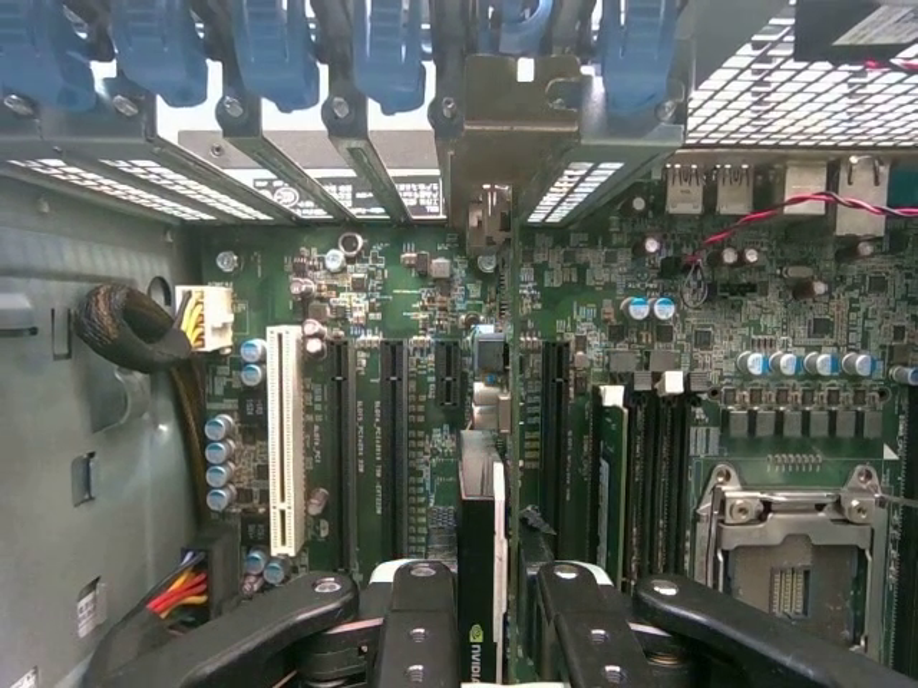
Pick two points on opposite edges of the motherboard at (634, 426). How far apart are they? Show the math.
True span ≈ 27.1 cm
Endpoints: (211, 443), (907, 416)
Span in the image = √((907 − 211)² + (443 − 416)²) = 697 px
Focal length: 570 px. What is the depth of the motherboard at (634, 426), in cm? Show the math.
Distance from the camera = focal length × true span / span in the image = 570 × 27.1 / 697 = 22.2 cm
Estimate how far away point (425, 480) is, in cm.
22.2
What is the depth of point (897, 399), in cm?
21.9
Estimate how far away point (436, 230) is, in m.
0.216
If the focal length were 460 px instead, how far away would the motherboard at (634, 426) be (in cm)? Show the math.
Distance from the camera = focal length × true span / span in the image = 460 × 27.1 / 697 = 17.9 cm
